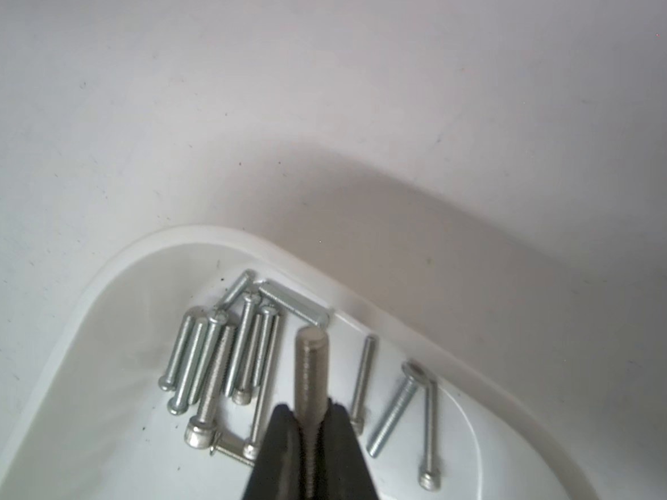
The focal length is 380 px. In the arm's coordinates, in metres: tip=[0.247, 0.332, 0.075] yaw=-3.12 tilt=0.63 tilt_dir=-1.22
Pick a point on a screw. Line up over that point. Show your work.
Screw: pixel (413, 373)
Spot straight below the gripper: (299, 426)
Offset right in the image ≈ 0.031 m
Offset up in the image ≈ -0.003 m
Image right, in the arm's axes = (cos(yaw), sin(yaw)) = (cos(-3.12), sin(-3.12)) = (-1.000, -0.022)
Image up, in the arm's axes = (-sin(yaw), cos(yaw)) = (0.022, -1.000)
Move = offset right * image right + offset up * image up = 0.031 * (-1.000, -0.022) + (-0.003) * (0.022, -1.000) = (-0.031, 0.002) m
New position = tip + move = (0.247, 0.332) + (-0.031, 0.002) = (0.216, 0.334) m
Length of the move = sqrt((-0.031)^2 + 0.002^2) = 0.031 m
Already lined up (within 0.02 m)? 0.031 >= 0.02, so no
